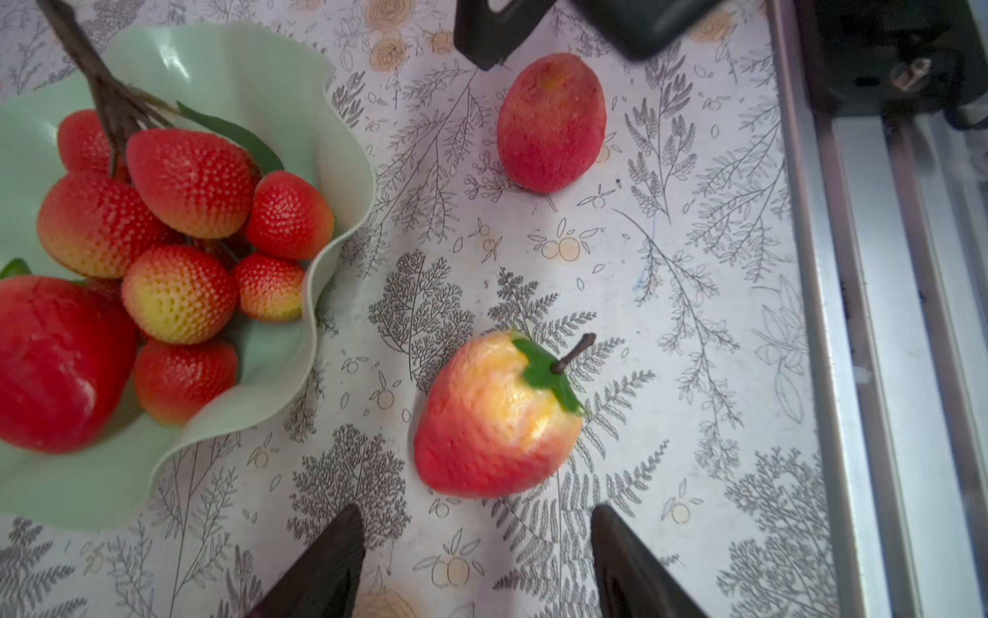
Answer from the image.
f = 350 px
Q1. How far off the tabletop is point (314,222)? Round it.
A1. 4 cm

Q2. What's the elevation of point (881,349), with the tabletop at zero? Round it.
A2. 0 cm

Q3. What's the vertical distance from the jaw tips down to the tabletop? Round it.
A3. 7 cm

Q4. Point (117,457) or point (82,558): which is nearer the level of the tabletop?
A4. Point (82,558)

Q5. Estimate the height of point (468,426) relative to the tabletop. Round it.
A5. 5 cm

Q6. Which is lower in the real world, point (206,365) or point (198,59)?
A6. Point (206,365)

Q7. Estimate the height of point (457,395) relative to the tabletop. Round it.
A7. 5 cm

